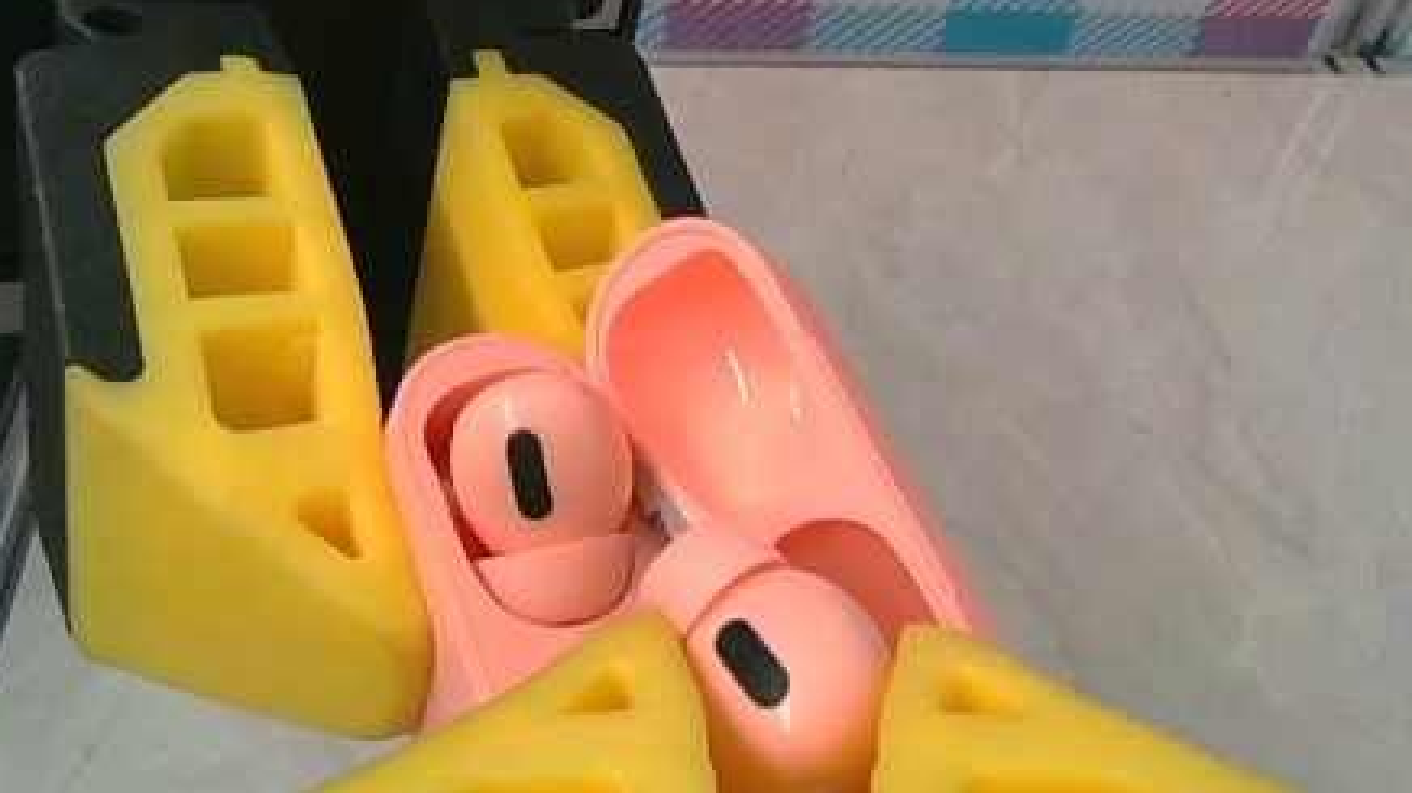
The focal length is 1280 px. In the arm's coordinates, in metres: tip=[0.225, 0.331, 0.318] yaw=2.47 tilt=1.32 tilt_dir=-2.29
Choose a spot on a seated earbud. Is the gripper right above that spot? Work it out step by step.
Seated earbud: pixel (532, 480)
Where the gripper would land: (795, 710)
Error right in the picture ≈ -0.021 m
Error up in the picture ≈ 0.017 m
Picture right, in the arm's axes = (cos(yaw), sin(yaw)) = (cos(2.47), sin(2.47)) = (-0.783, 0.622)
Picture up, in the arm's axes = (-sin(yaw), cos(yaw)) = (-0.622, -0.783)
Move = error right * picture right + error up * picture up = -0.021 * (-0.783, 0.622) + 0.017 * (-0.622, -0.783) = (0.006, -0.026) m
Goal = tip + move = (0.225, 0.331) + (0.006, -0.026) = (0.231, 0.305) m
Length of the move = sqrt(0.006^2 + (-0.026)^2) = 0.027 m
Lined up (within 0.02 m)? 0.027 >= 0.02, so no
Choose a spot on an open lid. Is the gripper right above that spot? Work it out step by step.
Open lid: pixel (743, 390)
Where the gripper would land: (795, 710)
Error right in the picture ≈ -0.005 m
Error up in the picture ≈ 0.029 m
Picture right, in the arm's axes = (cos(yaw), sin(yaw)) = (cos(2.47), sin(2.47)) = (-0.783, 0.622)
Picture up, in the arm's axes = (-sin(yaw), cos(yaw)) = (-0.622, -0.783)
Move = error right * picture right + error up * picture up = -0.005 * (-0.783, 0.622) + 0.029 * (-0.622, -0.783) = (-0.014, -0.026) m
Goal = tip + move = (0.225, 0.331) + (-0.014, -0.026) = (0.211, 0.305) m
Length of the move = sqrt((-0.014)^2 + (-0.026)^2) = 0.030 m
Lined up (within 0.02 m)? 0.030 >= 0.02, so no
